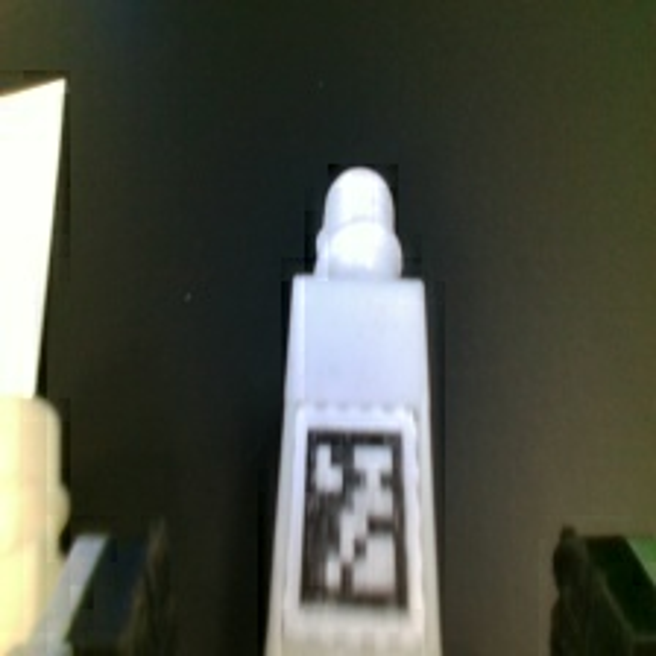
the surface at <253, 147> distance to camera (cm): 16
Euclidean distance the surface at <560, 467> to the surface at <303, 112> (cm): 11
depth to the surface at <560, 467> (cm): 12
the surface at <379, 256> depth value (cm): 11
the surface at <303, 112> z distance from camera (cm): 17
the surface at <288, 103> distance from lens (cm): 17
